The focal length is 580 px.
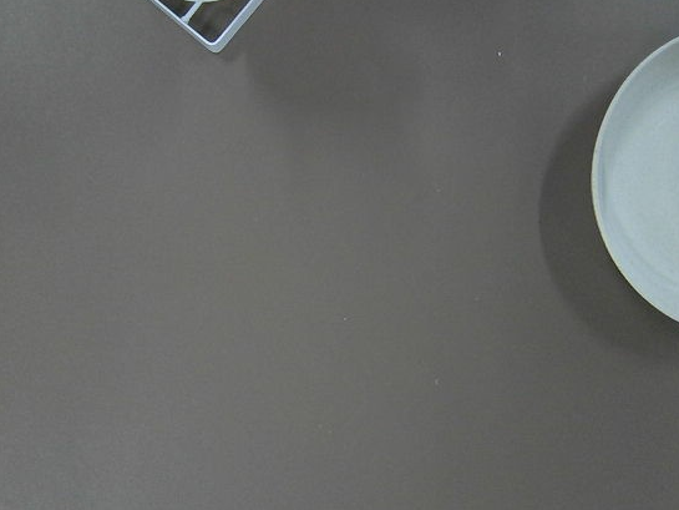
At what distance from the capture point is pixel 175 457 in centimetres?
37.5

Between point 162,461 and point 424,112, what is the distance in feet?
0.934

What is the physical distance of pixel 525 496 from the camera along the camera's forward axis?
15.07 inches

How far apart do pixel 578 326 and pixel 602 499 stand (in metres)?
0.116

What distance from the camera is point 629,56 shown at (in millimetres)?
388

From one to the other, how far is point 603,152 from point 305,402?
25.1 cm

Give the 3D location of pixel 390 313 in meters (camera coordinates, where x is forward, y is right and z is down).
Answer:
(0.380, 0.033, 0.038)

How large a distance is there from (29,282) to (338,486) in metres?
0.240

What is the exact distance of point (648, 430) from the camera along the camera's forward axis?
386 millimetres

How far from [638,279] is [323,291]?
20.1 centimetres

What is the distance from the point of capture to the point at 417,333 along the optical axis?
0.381 m

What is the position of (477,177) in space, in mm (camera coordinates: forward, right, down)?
(383, 91, -51)

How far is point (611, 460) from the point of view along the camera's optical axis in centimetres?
38.5

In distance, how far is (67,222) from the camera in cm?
37.3

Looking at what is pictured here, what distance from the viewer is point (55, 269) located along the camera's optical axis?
373mm

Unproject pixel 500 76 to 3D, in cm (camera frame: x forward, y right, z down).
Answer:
(38.4, 10.6, -11.8)

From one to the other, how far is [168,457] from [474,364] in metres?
0.208

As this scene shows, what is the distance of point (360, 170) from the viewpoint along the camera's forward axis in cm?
38.0
